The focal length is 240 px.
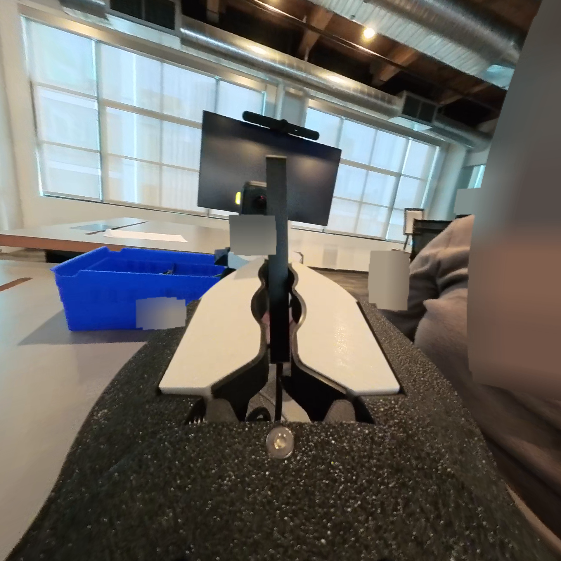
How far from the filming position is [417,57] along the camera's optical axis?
9.584 feet

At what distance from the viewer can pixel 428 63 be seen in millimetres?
3039

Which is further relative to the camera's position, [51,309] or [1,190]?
[1,190]

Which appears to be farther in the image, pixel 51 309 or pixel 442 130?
pixel 442 130

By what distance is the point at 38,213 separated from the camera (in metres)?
3.298

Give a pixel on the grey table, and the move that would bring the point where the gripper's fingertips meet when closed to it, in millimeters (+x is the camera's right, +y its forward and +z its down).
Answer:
(45, 379), offset (-268, 126, 123)

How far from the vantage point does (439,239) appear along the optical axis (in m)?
0.352

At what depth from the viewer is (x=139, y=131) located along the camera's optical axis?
11.309 ft

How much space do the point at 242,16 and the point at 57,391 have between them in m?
4.420

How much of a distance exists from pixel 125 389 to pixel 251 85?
15.239 feet

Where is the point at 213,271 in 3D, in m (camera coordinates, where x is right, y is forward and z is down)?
(-0.169, 0.596, -0.022)

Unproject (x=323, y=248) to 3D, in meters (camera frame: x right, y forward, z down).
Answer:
(0.842, 4.567, -0.621)

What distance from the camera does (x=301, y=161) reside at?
9.262ft

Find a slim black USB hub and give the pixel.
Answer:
[278, 242]

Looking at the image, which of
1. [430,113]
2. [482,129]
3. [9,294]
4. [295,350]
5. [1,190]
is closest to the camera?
[295,350]

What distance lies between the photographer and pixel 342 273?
15.072 feet

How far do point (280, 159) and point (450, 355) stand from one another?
265 mm

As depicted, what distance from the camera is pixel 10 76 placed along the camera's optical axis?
287.7cm

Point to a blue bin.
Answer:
(136, 291)

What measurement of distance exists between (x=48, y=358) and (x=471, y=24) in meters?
3.686
